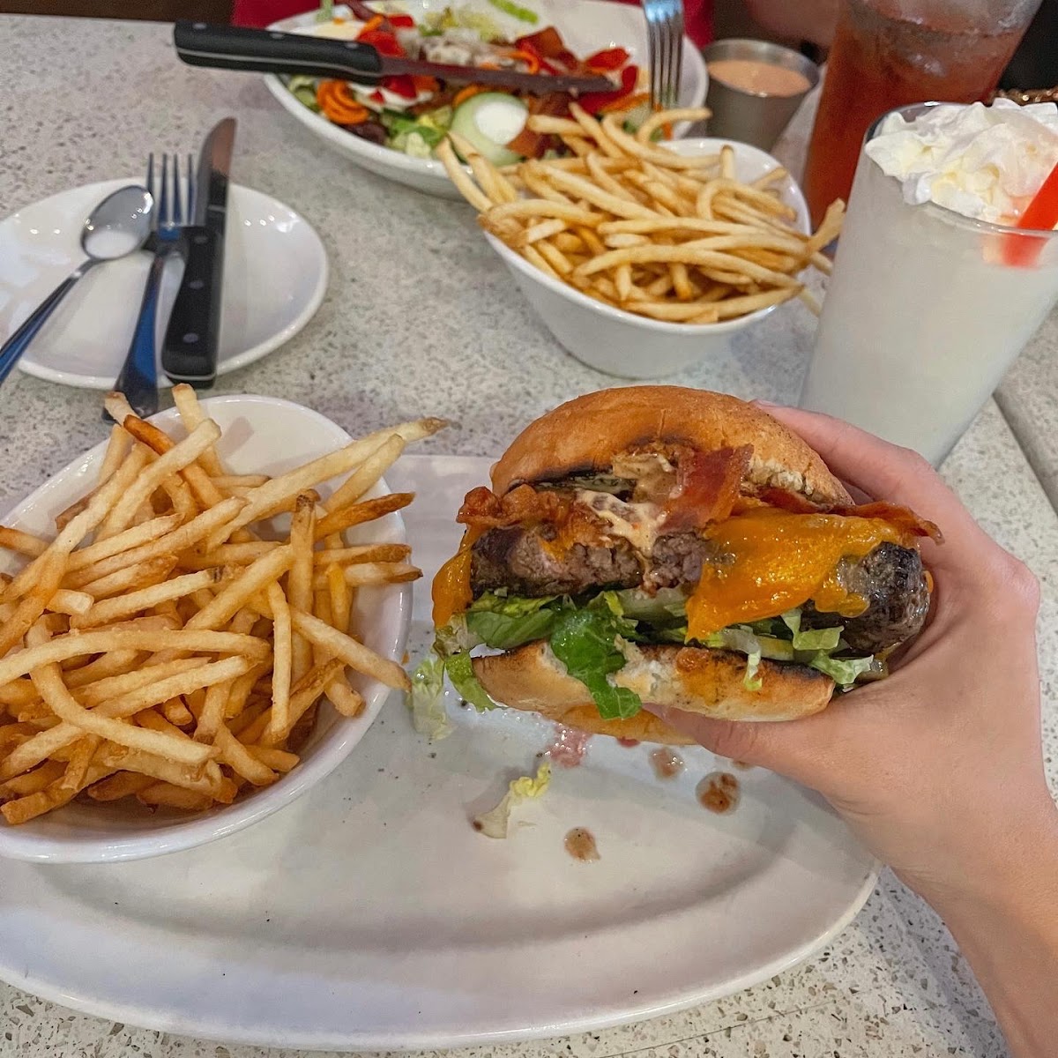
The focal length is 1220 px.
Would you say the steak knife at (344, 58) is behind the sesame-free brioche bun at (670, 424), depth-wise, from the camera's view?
Yep
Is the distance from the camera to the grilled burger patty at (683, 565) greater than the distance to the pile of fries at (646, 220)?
Nope
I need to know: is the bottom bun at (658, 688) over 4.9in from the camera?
Yep
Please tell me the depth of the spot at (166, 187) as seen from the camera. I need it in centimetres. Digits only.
49.3
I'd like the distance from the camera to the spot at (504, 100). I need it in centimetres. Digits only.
53.4
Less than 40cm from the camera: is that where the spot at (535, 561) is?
Yep
